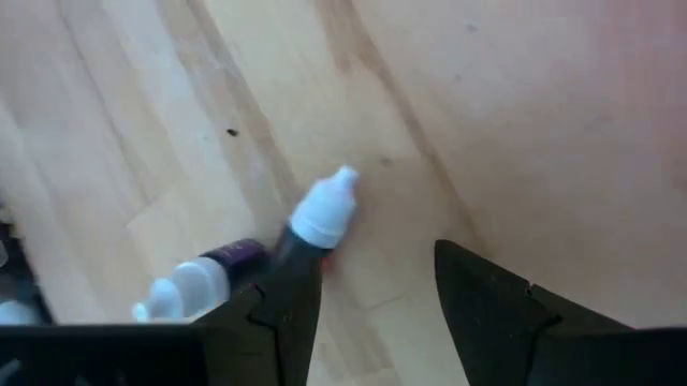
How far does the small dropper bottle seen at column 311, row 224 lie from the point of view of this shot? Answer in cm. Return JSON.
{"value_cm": 10.6}
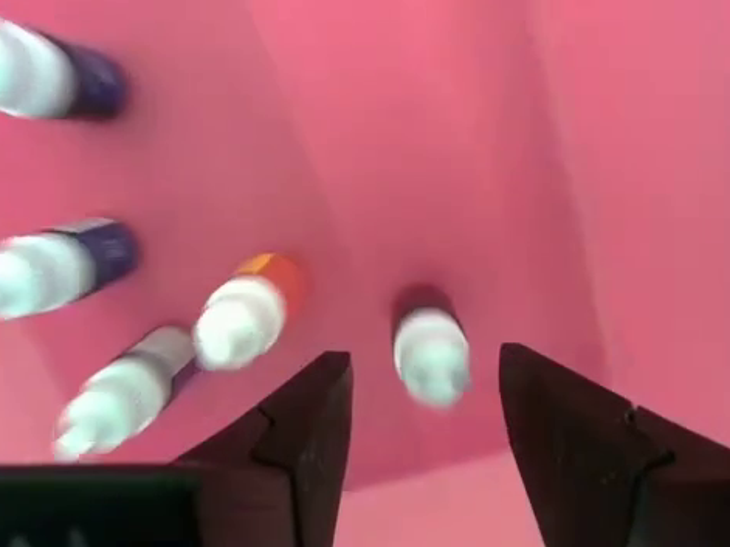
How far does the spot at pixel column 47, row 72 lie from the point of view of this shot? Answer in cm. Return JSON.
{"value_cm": 10.8}
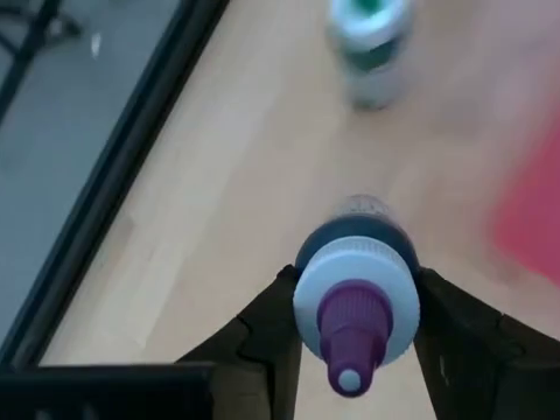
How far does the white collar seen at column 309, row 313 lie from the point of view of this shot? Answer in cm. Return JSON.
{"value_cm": 8.3}
